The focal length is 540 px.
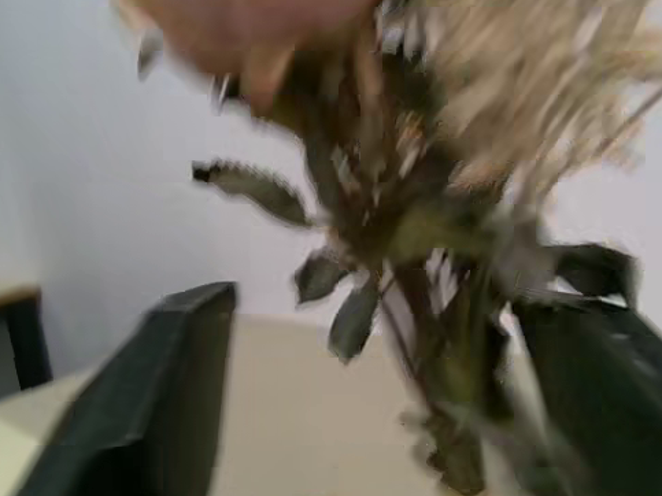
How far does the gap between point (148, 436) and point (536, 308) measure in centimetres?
6.8

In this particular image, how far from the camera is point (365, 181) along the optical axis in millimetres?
106

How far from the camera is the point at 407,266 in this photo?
11.2 cm

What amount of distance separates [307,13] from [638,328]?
0.069 meters

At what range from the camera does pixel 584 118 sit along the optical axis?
101 millimetres

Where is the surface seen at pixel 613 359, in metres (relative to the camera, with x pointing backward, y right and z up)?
(-0.074, 0.039, -0.016)

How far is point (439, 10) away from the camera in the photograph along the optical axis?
0.093 meters

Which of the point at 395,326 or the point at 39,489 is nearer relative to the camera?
the point at 39,489

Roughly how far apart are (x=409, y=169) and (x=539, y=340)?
39mm

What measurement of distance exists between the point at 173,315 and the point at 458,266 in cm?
5.8

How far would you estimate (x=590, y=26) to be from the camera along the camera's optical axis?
0.095 m

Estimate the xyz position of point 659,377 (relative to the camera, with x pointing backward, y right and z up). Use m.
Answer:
(-0.069, 0.042, -0.017)

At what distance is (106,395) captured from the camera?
6.6cm

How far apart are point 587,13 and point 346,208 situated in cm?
5.6

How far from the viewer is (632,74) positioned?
10.2 cm

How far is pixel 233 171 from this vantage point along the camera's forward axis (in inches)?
5.21

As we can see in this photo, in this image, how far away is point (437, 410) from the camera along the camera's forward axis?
0.139 m

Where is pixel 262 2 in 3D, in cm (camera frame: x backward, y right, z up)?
(-8.4, -1.1, 3.9)
